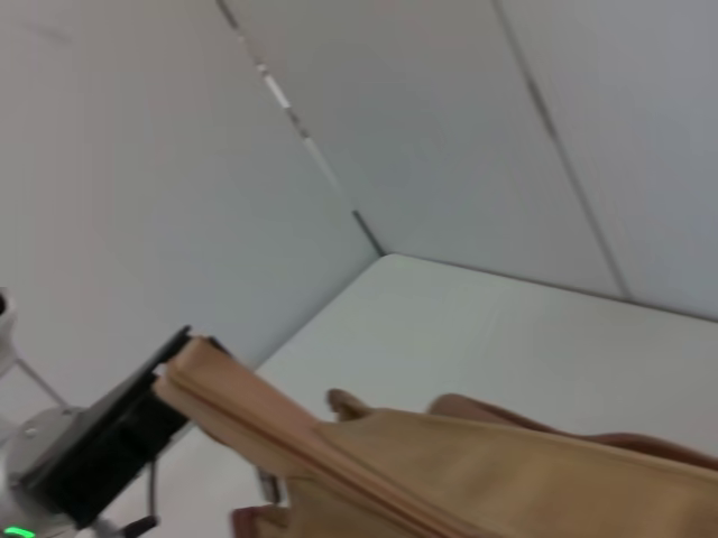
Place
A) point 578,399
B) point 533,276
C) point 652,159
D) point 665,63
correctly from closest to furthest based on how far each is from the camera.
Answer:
point 665,63, point 652,159, point 578,399, point 533,276

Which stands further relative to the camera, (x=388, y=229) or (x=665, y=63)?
(x=388, y=229)

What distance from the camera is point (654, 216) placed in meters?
0.48

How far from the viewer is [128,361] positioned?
784 millimetres

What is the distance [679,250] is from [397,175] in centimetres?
32.9

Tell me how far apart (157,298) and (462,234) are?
358 millimetres

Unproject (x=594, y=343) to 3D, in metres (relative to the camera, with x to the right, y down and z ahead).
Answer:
(0.186, 0.060, 0.558)

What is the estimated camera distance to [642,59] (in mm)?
399

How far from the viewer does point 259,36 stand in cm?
77.5

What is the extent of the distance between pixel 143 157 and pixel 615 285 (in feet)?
1.68

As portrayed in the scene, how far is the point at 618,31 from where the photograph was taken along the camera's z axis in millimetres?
399

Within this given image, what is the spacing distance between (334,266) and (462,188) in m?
0.29

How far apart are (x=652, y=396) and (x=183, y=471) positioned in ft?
1.64

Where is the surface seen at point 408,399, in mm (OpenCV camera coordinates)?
(39, 120, 630)

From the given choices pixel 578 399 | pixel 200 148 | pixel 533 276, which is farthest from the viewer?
pixel 200 148

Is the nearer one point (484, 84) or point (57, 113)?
point (484, 84)

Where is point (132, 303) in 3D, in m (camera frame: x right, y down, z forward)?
(-0.266, 0.037, 0.777)

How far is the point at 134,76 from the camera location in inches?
29.27

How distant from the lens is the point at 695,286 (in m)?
0.50

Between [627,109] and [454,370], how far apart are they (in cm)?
28.8

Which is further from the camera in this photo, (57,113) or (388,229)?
(388,229)

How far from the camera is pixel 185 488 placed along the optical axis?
71.9 cm

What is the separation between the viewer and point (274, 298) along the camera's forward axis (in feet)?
2.84
